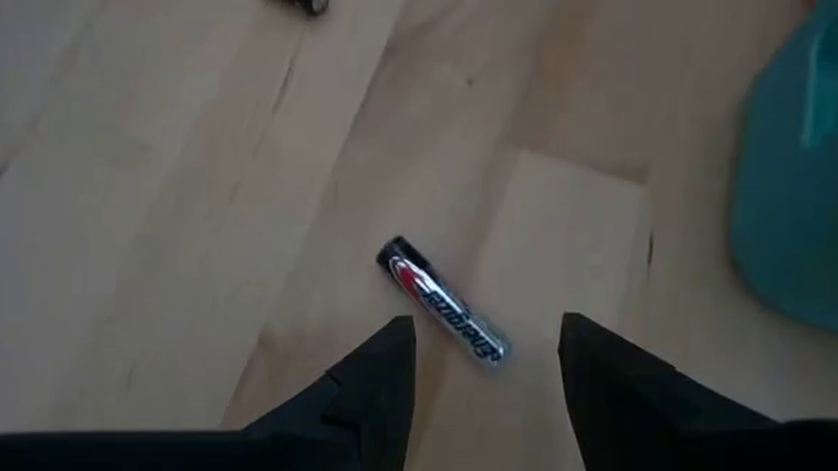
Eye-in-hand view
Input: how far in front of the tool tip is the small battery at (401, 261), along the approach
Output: 2.2 cm
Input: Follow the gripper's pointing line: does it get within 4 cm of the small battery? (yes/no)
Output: Yes
